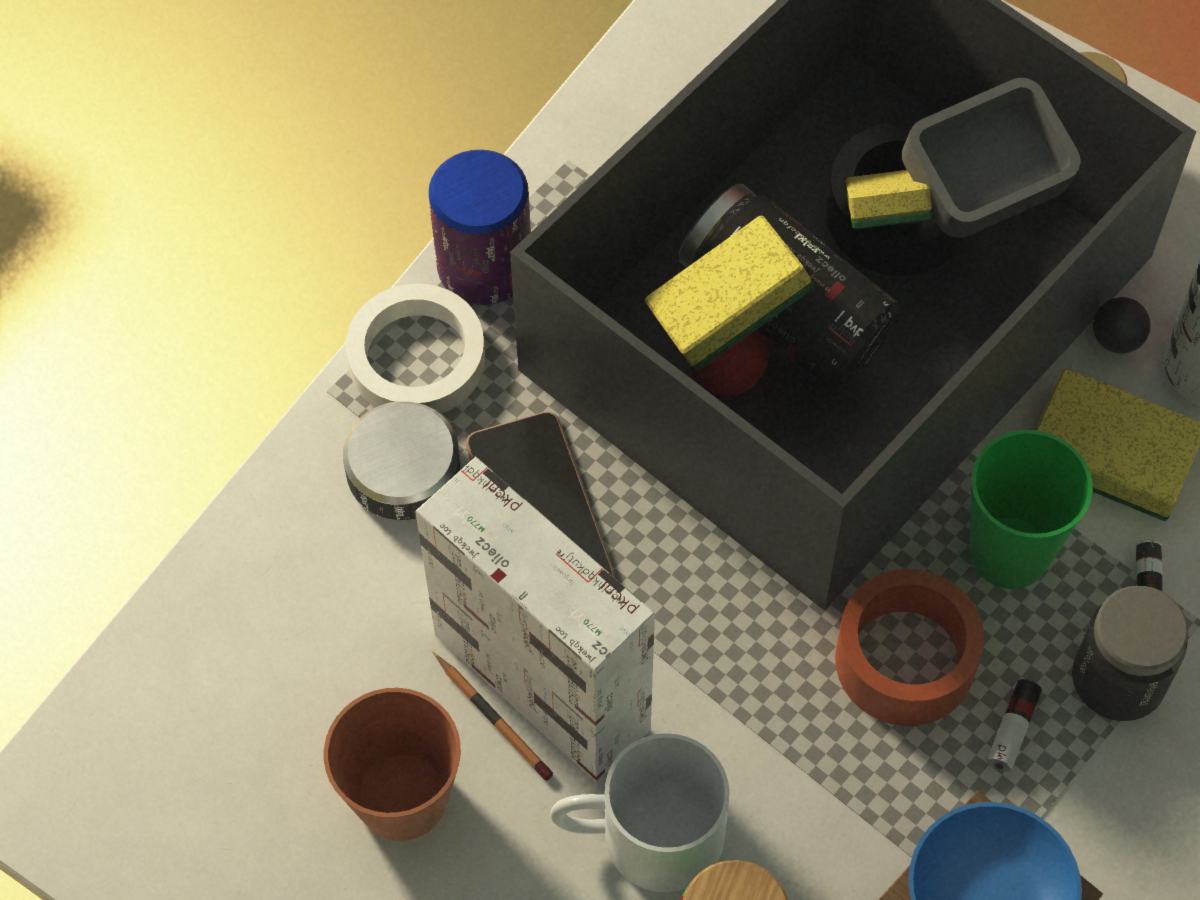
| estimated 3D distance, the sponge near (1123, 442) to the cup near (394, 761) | 2 feet |
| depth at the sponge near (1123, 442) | 6 feet |
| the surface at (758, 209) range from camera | 6 feet |
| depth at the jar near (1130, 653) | 6 feet |
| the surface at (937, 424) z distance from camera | 6 feet |
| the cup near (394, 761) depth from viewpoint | 6 feet |
